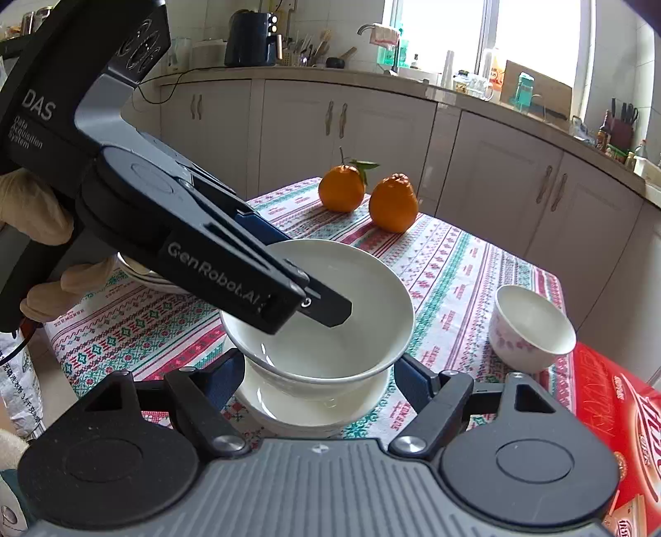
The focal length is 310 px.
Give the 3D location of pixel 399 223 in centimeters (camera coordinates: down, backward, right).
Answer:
(-9.4, -46.2, 12.2)

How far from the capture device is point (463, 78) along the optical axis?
1044mm

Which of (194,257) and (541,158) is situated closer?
(194,257)

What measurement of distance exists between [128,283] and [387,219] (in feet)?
1.235

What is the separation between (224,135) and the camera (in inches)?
53.84

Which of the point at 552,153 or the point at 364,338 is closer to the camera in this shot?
the point at 364,338

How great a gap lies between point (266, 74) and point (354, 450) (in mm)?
1407

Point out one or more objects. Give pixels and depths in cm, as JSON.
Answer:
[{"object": "tablecloth", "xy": [450, 264], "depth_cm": 43.2}]

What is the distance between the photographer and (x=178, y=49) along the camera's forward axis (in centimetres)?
125.1

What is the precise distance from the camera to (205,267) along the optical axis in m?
0.084

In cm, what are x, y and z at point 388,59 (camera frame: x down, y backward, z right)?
(-112.3, -121.4, 34.1)

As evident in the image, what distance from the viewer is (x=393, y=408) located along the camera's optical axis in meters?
0.230

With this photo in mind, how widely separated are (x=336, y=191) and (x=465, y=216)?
28.48 inches

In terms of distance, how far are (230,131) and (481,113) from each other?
3.711 ft

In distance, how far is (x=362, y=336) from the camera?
17.7cm

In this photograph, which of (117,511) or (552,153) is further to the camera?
(552,153)

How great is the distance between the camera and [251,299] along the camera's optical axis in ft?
0.311

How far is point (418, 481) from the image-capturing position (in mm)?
44
